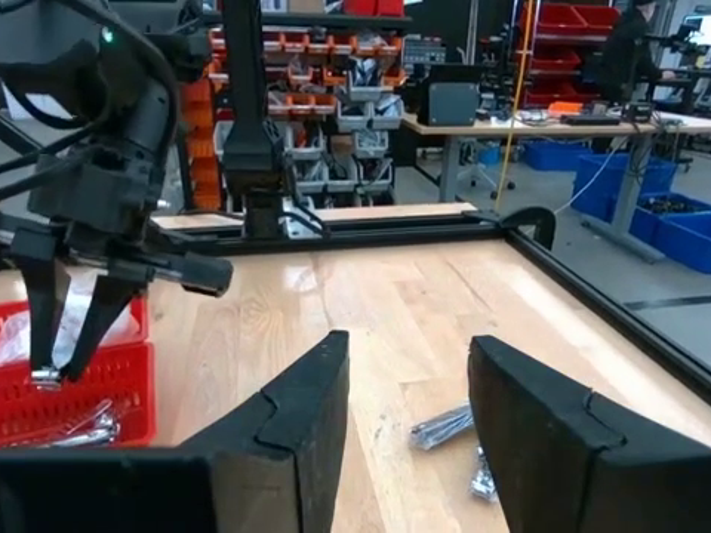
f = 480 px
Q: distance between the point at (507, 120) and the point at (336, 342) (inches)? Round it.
95 in
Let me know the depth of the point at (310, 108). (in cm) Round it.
213 cm
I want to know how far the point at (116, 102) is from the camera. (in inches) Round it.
11 in
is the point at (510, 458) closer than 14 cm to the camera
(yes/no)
yes
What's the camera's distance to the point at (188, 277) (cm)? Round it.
32 cm
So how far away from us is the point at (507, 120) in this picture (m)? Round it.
2.30 m
